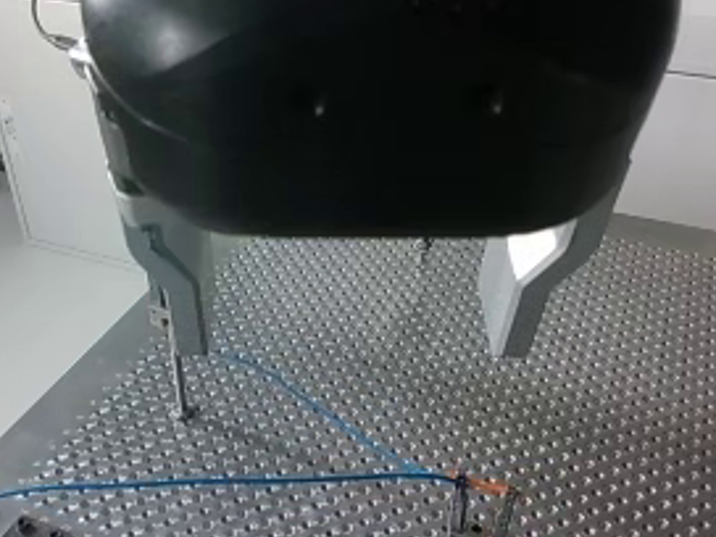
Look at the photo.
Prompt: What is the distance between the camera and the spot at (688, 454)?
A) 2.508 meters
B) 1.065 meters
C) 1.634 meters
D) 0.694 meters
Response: D)

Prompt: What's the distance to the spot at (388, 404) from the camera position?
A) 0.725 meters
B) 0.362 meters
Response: A)

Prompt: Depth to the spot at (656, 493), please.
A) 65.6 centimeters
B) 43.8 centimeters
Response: A)

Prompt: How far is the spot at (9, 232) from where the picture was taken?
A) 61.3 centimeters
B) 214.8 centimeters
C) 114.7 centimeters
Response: B)

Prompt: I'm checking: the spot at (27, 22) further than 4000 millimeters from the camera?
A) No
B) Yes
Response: A)

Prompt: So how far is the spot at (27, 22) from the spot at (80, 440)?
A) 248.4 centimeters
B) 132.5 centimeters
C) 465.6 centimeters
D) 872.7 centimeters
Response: B)

